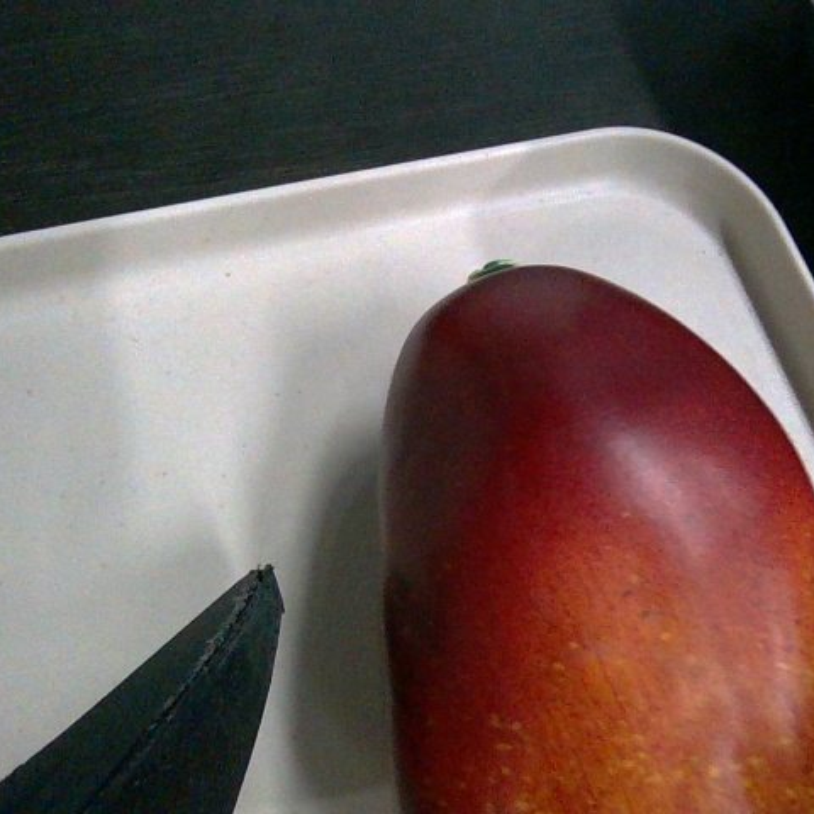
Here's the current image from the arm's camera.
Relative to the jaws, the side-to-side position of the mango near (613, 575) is 4 millimeters right.
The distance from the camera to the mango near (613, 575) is 71 millimeters.
